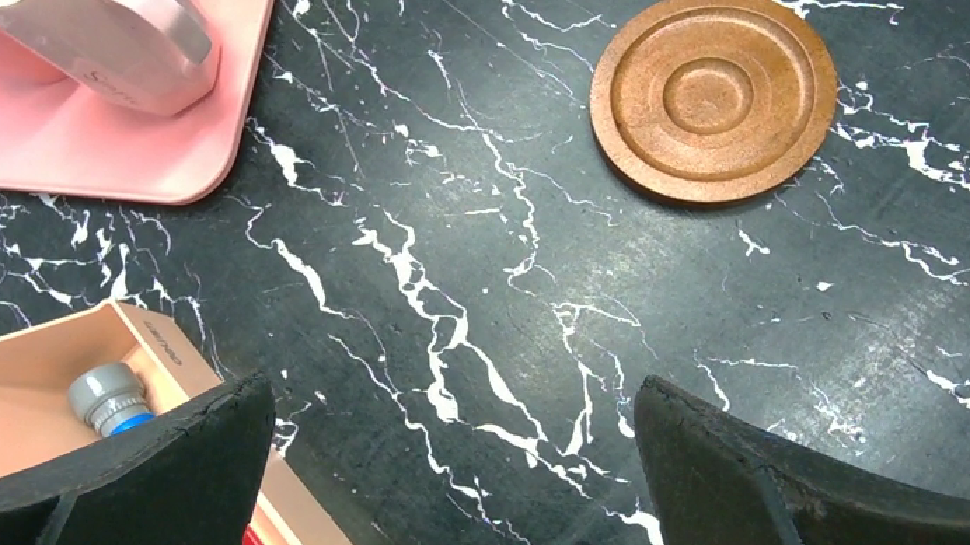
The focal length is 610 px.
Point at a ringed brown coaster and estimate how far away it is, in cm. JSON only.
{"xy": [714, 81], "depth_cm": 28.6}
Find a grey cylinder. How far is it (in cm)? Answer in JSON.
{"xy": [107, 402], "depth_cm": 30.0}
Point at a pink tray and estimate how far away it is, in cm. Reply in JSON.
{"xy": [24, 136], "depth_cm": 38.1}
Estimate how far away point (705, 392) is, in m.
0.266
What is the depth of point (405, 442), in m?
0.291
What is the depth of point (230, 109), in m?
0.348
